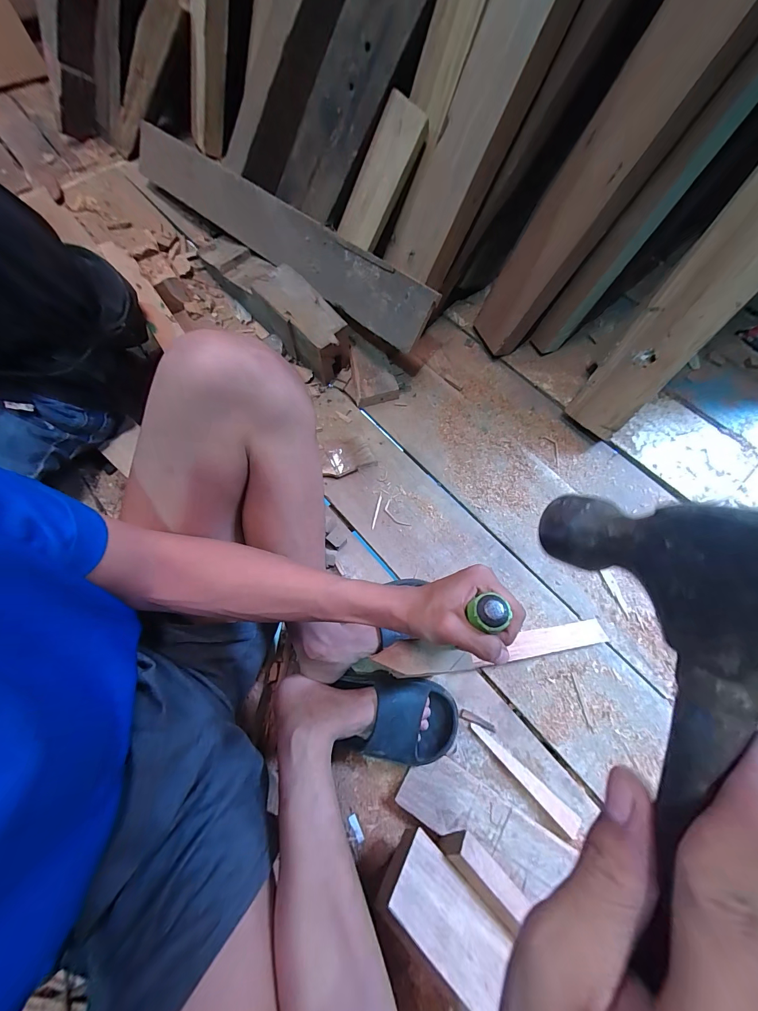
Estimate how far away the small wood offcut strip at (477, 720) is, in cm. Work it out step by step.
Endpoints: (459, 712), (495, 731)
Physical span ≈ 6.3 cm
Span in pixels = √((495 − 459)² + (731 − 712)²) = 41 px
Focal length ≈ 350 px
Distance from the camera = focal length × physical span ÷ span in pixels = 350 × 6.3 ÷ 41 = 53.8 cm
